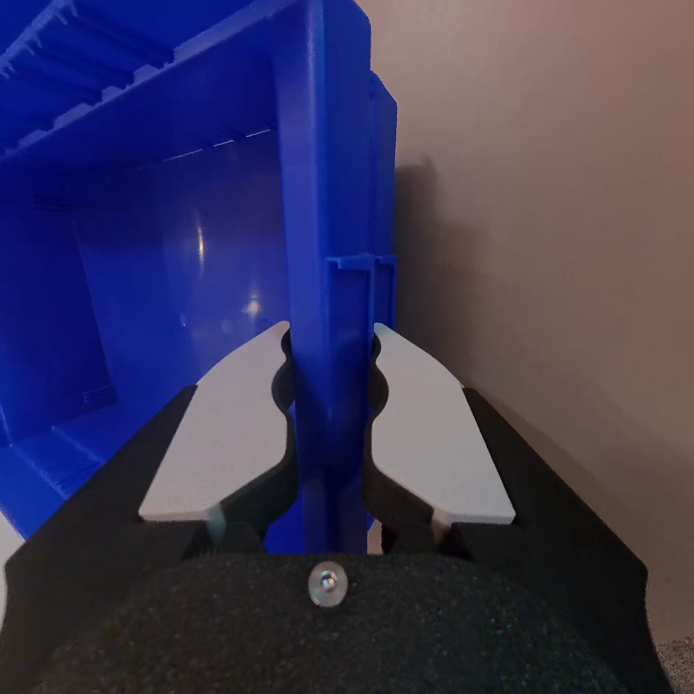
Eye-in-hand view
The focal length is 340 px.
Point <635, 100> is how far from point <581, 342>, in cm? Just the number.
9.4

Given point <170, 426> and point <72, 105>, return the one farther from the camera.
point <72, 105>

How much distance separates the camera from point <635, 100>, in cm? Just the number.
13.3

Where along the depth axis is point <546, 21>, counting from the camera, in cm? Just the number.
13.8

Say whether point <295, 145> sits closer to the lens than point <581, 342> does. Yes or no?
yes

